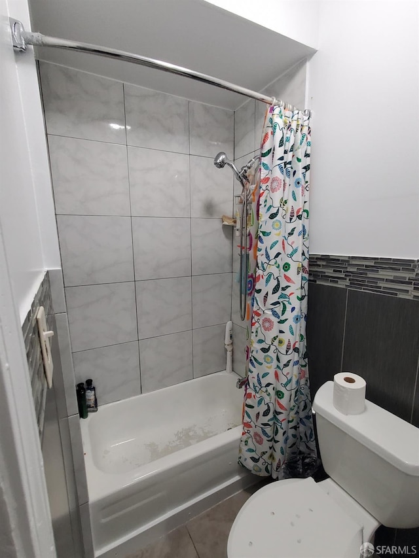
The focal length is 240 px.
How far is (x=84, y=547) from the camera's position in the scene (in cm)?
101

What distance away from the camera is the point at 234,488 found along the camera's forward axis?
4.42 ft

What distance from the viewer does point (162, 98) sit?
151 centimetres

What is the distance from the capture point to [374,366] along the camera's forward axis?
1.02 metres

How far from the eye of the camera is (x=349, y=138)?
1.06 metres

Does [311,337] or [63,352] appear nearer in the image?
[63,352]

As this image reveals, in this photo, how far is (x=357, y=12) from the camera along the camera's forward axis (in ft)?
3.23

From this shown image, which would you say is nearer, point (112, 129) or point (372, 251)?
point (372, 251)

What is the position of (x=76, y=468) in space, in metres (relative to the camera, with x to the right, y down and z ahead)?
(-0.52, 0.73, 0.95)

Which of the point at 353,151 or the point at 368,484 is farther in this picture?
the point at 353,151

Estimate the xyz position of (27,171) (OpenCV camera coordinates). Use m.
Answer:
(-0.51, -0.30, 0.69)

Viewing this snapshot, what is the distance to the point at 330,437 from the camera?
0.96 metres

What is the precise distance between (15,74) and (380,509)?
173 centimetres

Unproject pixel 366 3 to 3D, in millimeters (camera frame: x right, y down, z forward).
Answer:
(611, -1070, 951)

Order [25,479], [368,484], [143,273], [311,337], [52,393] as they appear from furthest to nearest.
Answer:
[143,273] > [311,337] > [368,484] > [52,393] > [25,479]

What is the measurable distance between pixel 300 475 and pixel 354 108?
1749 mm

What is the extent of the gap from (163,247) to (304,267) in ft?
2.93

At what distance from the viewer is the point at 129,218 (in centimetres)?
151

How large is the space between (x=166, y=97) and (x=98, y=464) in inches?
87.5

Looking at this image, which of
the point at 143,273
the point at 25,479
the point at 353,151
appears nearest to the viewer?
the point at 25,479

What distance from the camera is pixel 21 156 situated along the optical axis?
2.06ft

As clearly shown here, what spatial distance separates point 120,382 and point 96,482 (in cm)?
59

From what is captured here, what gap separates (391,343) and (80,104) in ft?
6.18
